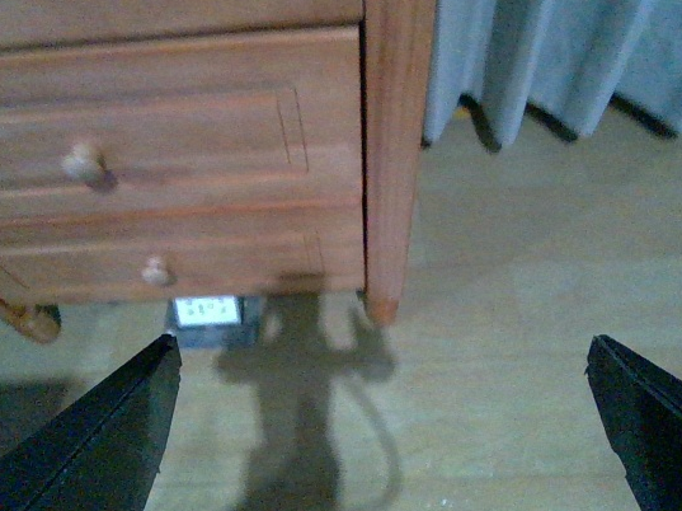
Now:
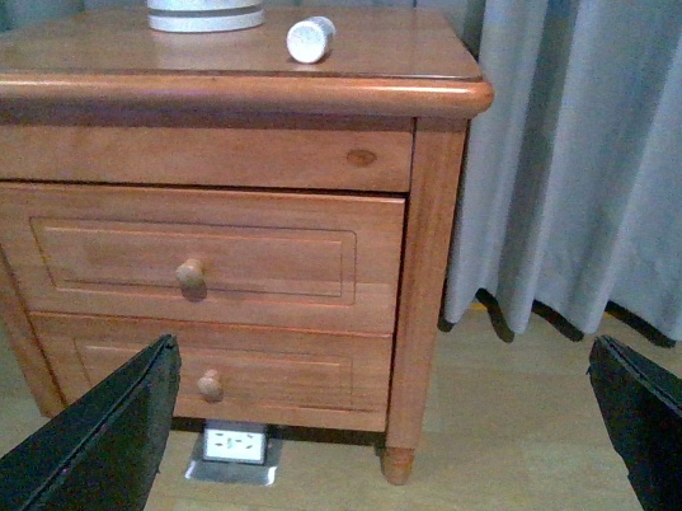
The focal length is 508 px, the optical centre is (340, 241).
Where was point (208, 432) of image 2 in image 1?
[177, 302]
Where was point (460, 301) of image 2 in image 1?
[440, 114]
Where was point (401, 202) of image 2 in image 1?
[354, 36]
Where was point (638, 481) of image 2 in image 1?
on the gripper
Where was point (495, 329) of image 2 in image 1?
[481, 139]
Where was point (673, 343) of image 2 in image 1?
[676, 135]
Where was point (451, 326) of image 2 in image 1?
[431, 144]
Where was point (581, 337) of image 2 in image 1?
[575, 138]
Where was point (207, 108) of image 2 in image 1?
out of view
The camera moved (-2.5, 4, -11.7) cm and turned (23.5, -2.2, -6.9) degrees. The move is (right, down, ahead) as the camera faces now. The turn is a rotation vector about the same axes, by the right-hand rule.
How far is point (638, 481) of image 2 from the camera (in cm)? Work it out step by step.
Same point in image 1: it moves with the camera, so can't triangulate
Depth ~ 8.8 cm
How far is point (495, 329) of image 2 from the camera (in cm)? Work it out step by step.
Same point in image 1: (481, 139)
Lens distortion: small
Corrected for the turn = (481, 139) rotated by (-23.5, 2.2, 6.9) degrees = (503, 369)
Parallax in y = 369 - 329 = 40 px
Pixels from centre = 369 - 241 = 128 px
Depth = (focal length * move down - pixels from centre * move ahead) / parallax = (508 * 4 - 128 * (-11.7)) / 40 = (2032 - (-1497.6)) / 40 = 3529.6 / 40 = 88.2 cm
